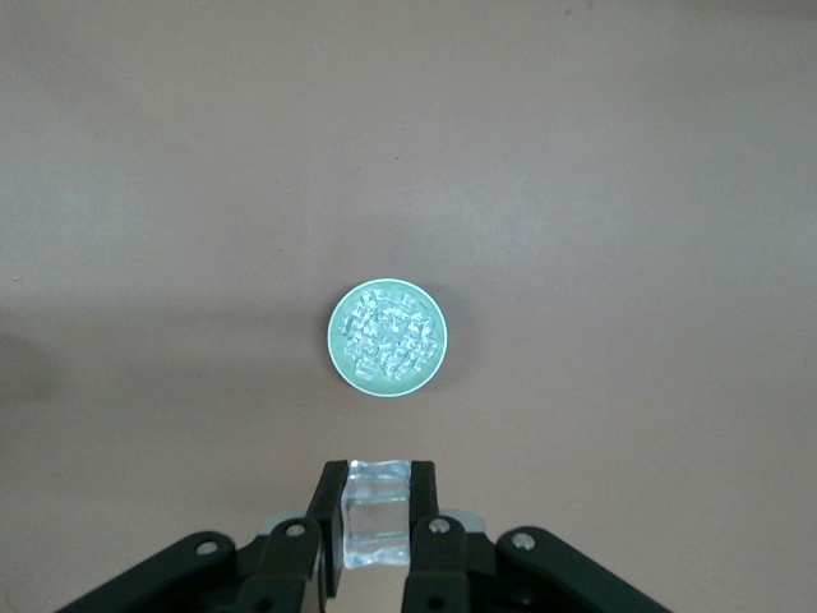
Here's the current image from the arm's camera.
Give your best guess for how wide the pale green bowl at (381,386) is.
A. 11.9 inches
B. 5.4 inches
B. 5.4 inches
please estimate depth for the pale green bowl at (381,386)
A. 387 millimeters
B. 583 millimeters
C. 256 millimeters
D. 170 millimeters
B. 583 millimeters
